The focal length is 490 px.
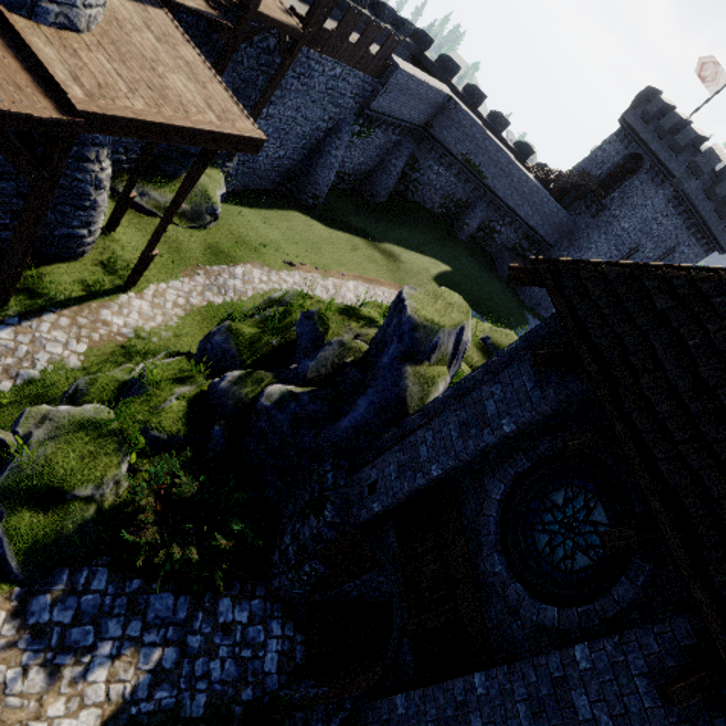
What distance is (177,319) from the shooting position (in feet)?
52.6

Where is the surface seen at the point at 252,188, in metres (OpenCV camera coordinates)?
(-5.97, -9.56, 28.43)

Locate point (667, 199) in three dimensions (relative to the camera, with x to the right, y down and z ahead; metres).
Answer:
(23.60, -12.60, 36.97)

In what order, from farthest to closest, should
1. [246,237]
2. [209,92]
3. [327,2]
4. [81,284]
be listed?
[246,237] → [327,2] → [81,284] → [209,92]

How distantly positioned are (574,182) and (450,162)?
1098 cm

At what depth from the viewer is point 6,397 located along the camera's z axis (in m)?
11.5

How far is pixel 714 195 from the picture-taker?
36.0 metres

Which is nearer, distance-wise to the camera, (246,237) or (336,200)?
(246,237)

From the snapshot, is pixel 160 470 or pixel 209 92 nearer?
pixel 160 470

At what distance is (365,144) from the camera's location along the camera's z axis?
3261 centimetres

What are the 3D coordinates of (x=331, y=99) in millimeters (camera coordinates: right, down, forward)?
(-1457, -13345, 26264)

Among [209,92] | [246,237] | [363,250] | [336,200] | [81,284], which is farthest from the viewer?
[336,200]

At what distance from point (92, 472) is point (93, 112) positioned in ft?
21.2

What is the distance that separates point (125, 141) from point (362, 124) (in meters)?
16.4

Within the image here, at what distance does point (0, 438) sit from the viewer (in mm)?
9407

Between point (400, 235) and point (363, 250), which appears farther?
point (400, 235)

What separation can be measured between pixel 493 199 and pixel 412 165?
289 inches

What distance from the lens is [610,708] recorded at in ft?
14.9

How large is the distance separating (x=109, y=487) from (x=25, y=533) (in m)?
1.33

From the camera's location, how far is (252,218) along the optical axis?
24490 mm

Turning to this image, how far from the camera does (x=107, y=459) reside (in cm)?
906

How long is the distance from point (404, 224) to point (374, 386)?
28.4m

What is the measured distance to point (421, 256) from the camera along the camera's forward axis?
110ft
